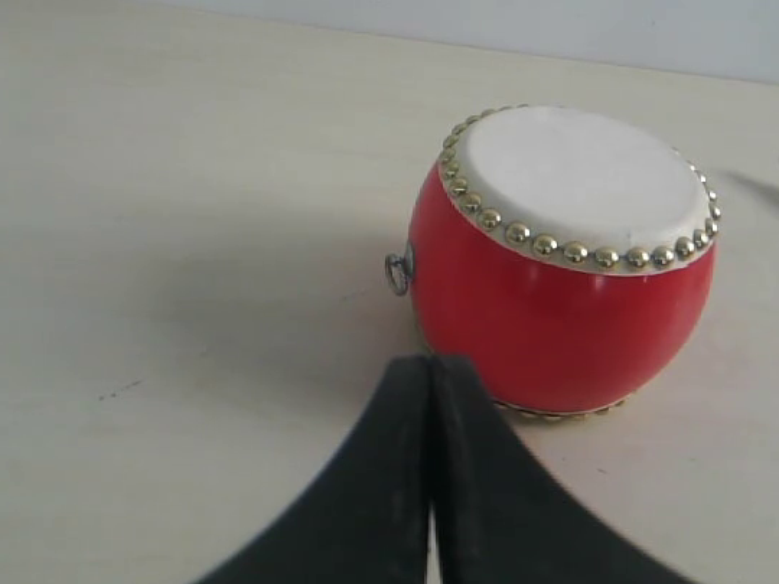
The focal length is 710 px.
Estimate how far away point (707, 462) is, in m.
0.322
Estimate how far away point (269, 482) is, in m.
0.285
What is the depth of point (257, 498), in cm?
28.0
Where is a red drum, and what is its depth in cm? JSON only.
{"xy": [554, 266], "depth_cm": 26.9}
